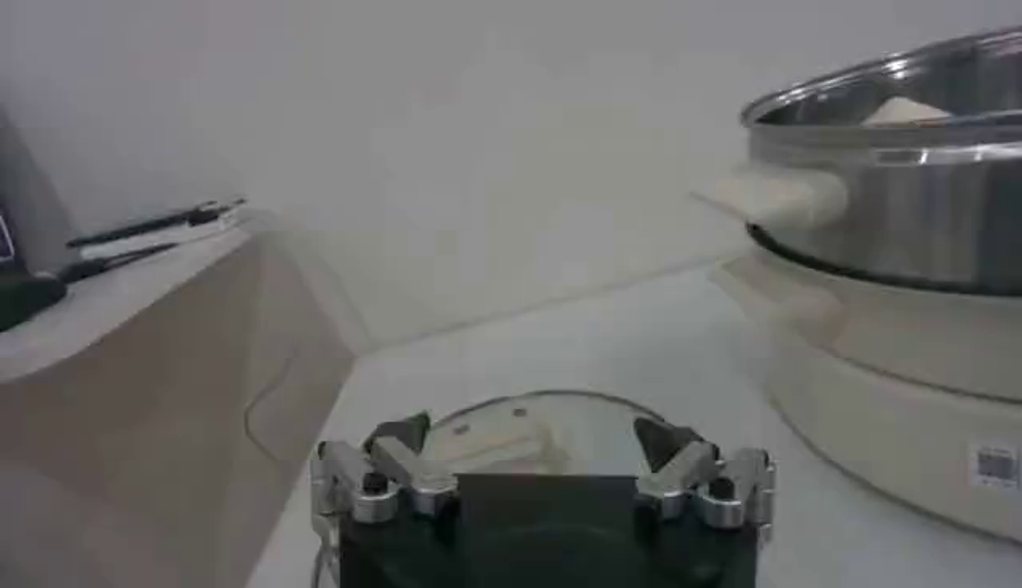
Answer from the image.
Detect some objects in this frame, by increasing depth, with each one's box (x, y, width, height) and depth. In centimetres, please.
stainless steel steamer pot: [701, 27, 321, 269], 22.3 cm
cream electric cooker: [698, 27, 324, 513], 23.9 cm
glass pot lid: [422, 390, 241, 86], 44.3 cm

